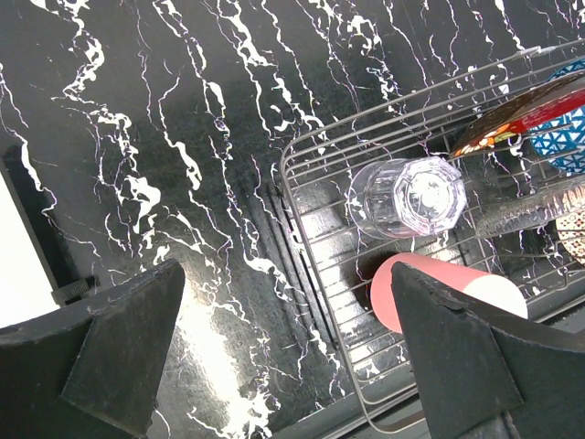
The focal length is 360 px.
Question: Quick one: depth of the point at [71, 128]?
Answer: Roughly 353 mm.

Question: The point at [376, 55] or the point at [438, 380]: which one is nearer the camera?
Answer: The point at [438, 380].

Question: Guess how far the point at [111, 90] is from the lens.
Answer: Roughly 360 mm.

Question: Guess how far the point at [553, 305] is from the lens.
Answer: Roughly 447 mm.

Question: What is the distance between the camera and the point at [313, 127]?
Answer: Roughly 397 mm.

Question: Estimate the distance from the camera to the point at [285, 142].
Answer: Roughly 391 mm.

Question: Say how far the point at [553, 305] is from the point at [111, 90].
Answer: Roughly 575 mm.

